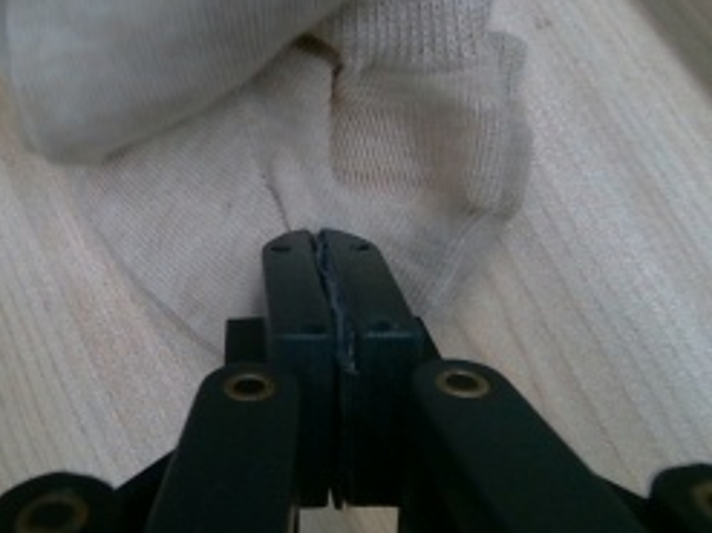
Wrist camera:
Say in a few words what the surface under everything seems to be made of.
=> Light-coloured wood or wood-effect material
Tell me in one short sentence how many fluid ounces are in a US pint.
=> There are 16 US fluid ounces in a US pint.
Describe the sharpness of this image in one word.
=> Soft
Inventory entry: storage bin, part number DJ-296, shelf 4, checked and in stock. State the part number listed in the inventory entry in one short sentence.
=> The part number is DJ-296.
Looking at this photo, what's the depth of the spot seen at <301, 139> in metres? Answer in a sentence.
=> From the lens, the spot seen at <301, 139> is about 0.103 m away.
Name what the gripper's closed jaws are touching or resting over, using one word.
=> Fabric
